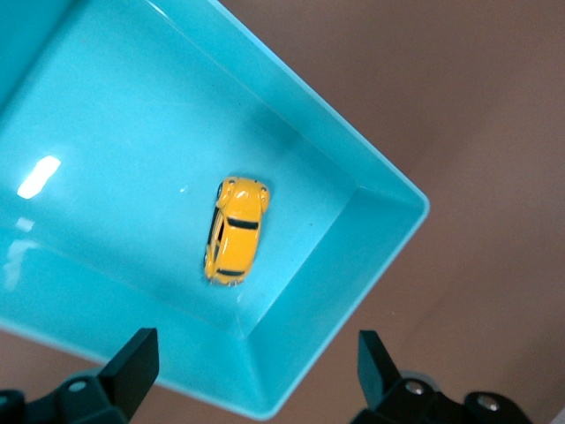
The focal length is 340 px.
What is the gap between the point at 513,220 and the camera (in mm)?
472

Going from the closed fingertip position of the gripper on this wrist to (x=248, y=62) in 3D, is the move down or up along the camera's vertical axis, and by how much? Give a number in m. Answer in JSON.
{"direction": "up", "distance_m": 0.174}

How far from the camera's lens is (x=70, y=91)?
278 millimetres

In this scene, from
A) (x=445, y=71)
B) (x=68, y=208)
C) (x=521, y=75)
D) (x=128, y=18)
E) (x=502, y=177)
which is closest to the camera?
(x=128, y=18)

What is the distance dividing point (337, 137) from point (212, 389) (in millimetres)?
239

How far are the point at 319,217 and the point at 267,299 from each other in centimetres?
10.9

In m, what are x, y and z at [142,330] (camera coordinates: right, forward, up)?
(-0.060, 0.143, -0.049)

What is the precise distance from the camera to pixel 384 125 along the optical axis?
0.371 meters

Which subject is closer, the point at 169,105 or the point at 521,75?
the point at 169,105

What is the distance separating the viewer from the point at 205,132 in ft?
1.047

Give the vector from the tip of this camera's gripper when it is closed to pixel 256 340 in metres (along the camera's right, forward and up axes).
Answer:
(-0.020, 0.213, -0.081)

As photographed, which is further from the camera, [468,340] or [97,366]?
[468,340]

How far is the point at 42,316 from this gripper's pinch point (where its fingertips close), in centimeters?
17.7

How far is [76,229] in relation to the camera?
1.006 feet

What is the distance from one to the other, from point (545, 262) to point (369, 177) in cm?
38.0

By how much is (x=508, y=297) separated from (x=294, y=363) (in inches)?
15.09

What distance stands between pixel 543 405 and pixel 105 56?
85.7 centimetres

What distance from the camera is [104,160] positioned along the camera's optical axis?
0.299m

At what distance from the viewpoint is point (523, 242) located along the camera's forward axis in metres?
0.490

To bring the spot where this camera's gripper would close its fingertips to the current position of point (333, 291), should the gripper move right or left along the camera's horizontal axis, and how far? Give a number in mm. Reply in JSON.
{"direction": "right", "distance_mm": 58}

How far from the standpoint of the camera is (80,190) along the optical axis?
300mm

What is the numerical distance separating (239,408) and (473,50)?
442 mm

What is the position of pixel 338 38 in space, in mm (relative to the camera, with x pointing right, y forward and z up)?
(52, 330, 170)

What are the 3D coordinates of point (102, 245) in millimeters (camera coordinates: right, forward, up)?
(-170, 317, -30)

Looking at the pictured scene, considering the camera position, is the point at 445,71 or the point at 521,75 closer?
the point at 445,71

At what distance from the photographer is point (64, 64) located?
272 millimetres

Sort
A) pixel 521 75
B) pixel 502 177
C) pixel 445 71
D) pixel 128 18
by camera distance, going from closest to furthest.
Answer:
1. pixel 128 18
2. pixel 445 71
3. pixel 521 75
4. pixel 502 177
